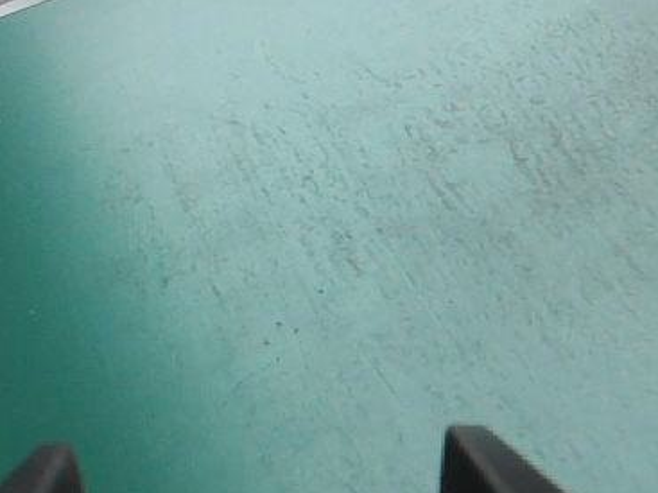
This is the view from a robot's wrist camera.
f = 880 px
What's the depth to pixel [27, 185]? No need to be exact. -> 580 millimeters.
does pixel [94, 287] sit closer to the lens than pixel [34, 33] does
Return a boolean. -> True
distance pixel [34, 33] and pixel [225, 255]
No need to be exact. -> 324 millimeters.
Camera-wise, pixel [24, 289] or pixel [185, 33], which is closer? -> Pixel [24, 289].
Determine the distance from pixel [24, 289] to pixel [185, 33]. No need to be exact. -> 262 millimeters.
